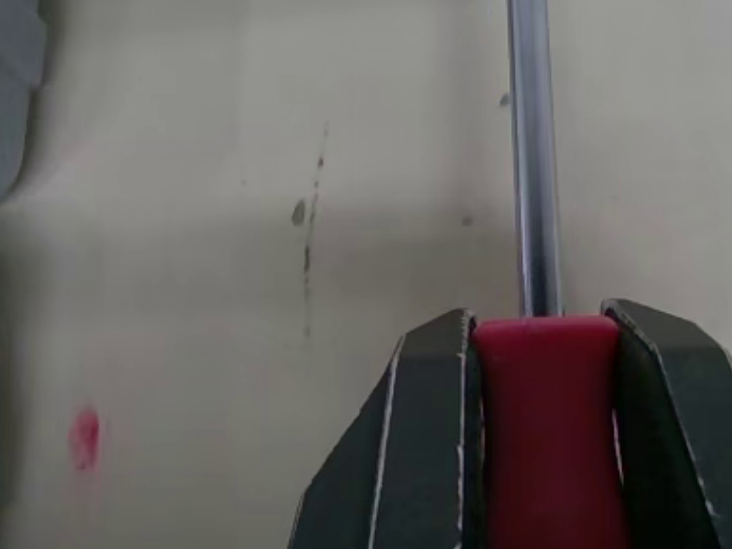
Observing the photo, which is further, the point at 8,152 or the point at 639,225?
the point at 8,152

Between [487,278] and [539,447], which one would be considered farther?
[487,278]

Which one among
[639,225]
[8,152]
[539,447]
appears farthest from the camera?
[8,152]

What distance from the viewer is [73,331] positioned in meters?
0.129

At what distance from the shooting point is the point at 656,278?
0.352 ft

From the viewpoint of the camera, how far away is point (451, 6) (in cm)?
12.6

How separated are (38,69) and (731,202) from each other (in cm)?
11.8

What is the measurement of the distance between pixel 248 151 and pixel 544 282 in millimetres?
57

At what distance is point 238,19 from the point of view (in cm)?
13.6

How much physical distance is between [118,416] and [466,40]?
8.3 centimetres

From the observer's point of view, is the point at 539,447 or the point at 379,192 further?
the point at 379,192

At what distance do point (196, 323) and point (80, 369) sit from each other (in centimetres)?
2.0

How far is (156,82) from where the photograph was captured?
137mm

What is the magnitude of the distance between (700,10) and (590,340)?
65 millimetres

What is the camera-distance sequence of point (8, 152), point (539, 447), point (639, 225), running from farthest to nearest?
point (8, 152) → point (639, 225) → point (539, 447)

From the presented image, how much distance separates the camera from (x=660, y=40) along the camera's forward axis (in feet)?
0.378

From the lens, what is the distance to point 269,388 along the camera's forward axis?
0.120 meters

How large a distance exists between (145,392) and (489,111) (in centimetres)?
7.1

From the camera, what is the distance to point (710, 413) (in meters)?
0.065

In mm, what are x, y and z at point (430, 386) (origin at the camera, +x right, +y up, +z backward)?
(7, -11, -76)

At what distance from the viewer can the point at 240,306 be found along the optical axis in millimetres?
124

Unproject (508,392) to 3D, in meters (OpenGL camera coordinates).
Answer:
(0.016, -0.013, -0.085)

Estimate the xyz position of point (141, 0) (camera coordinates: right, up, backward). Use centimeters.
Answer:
(-4.0, 5.0, -14.1)
